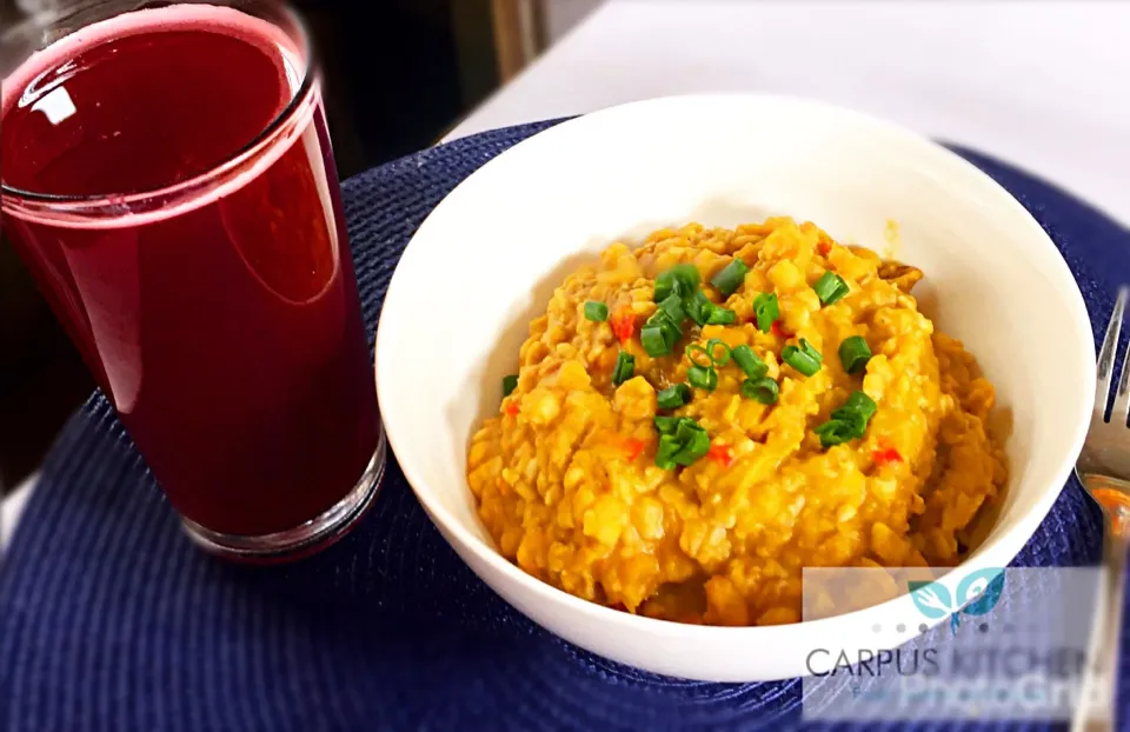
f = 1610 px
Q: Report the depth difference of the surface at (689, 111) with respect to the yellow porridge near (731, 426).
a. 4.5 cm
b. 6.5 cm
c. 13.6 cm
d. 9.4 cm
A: b. 6.5 cm
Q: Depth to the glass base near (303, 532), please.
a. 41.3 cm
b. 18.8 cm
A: a. 41.3 cm
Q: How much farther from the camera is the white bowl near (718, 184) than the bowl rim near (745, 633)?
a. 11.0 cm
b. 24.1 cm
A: a. 11.0 cm
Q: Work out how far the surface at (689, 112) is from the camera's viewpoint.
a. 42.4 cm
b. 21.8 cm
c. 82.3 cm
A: a. 42.4 cm
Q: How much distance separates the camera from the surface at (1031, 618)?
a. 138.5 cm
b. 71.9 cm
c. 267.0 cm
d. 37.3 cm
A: d. 37.3 cm
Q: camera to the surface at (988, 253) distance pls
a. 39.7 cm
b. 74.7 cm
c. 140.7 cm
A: a. 39.7 cm
